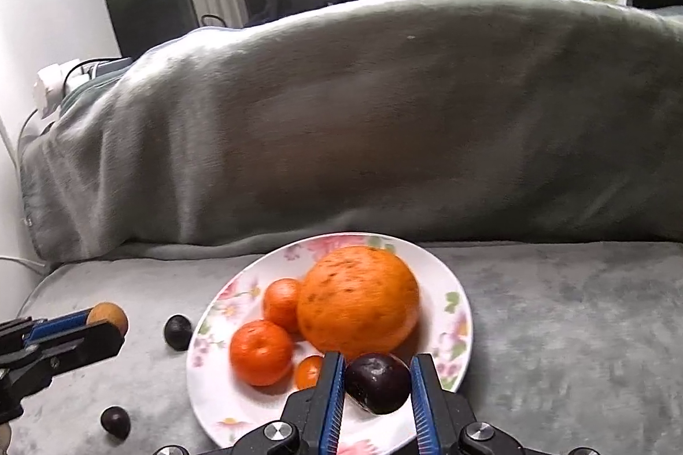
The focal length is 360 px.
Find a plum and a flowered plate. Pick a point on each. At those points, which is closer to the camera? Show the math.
Plum: at (376, 378), depth ≈ 11.1 cm
Flowered plate: at (231, 407), depth ≈ 18.6 cm
Compare the depths: 11.1 < 18.6
Closer: plum
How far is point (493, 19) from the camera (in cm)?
16.9
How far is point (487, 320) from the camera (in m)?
0.225
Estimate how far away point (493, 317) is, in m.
0.225
